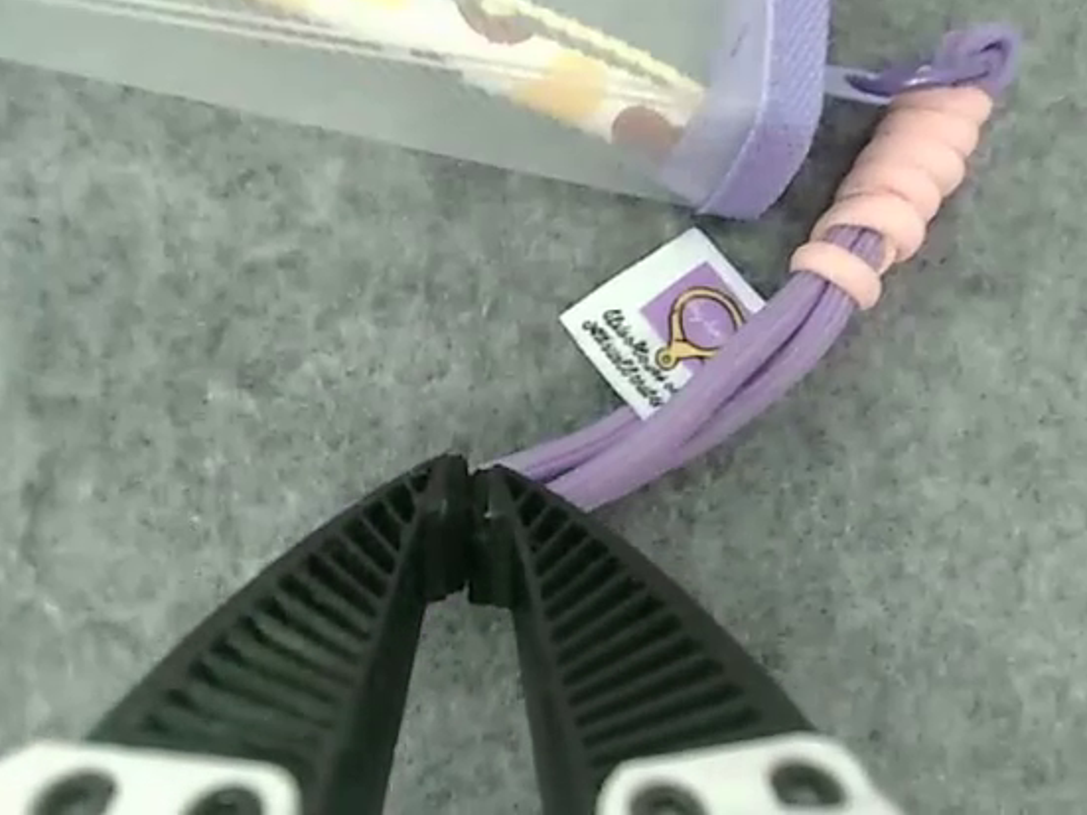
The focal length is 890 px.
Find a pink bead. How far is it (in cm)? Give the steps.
Pixel: (896, 172)
Endpoints: (857, 160), (936, 213)
Apparent size = √((936 − 857)² + (213 − 160)²) = 95 px
Real size ≈ 1.5 cm
Depth = focal length × real size / apparent size = 890 × 1.5 / 95 = 14.1 cm
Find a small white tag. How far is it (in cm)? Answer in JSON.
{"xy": [659, 322], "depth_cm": 14.7}
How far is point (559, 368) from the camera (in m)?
0.144
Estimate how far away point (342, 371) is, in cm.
13.9
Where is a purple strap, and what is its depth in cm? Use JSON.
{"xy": [723, 403], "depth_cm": 13.9}
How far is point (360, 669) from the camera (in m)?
0.088
